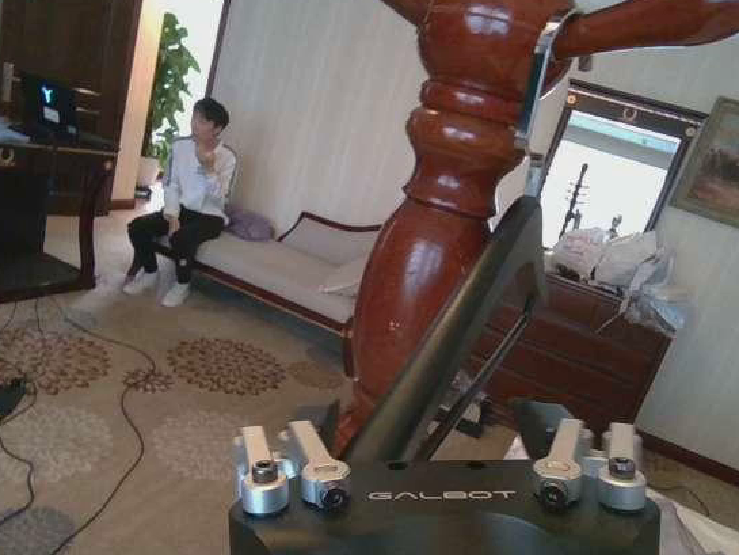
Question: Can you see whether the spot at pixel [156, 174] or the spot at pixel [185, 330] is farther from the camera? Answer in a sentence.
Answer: It's the spot at pixel [156, 174].

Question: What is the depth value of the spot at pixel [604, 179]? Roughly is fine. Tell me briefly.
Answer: Roughly 3.0 m from the viewpoint.

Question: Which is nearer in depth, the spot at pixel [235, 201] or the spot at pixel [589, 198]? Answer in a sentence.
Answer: That's the spot at pixel [589, 198].

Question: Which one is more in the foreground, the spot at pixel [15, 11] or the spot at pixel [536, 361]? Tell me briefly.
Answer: Going with the spot at pixel [536, 361].

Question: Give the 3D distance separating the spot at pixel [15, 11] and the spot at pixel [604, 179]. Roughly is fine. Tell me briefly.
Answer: roughly 3.7 m

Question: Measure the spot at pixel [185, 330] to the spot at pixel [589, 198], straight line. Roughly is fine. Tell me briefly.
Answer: roughly 2.4 m

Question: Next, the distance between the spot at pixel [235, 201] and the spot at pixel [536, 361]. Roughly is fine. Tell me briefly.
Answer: Close to 2.4 m.

